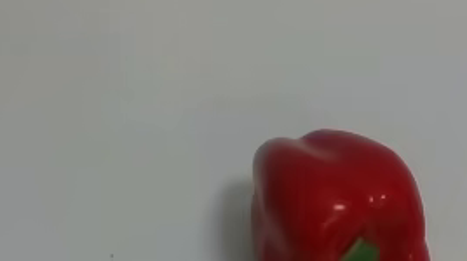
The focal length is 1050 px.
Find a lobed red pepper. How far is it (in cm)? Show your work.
Position in the image: (337, 214)
Endpoints: (255, 243), (421, 211)
Span in the image = √((421 − 255)² + (243 − 211)²) = 169 px
Physical span ≈ 7.2 cm
Distance = focal length × physical span / span in the image = 1050 × 7.2 / 169 = 44.7 cm
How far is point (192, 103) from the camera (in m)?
0.539
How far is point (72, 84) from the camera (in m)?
0.544
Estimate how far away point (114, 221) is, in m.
0.488
